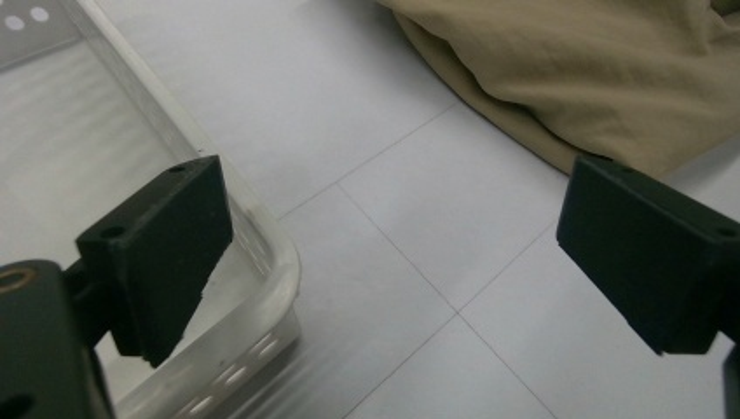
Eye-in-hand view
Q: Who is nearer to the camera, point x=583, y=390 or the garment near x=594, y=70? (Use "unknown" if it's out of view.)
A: point x=583, y=390
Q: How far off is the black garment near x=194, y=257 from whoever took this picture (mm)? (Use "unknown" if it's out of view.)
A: unknown
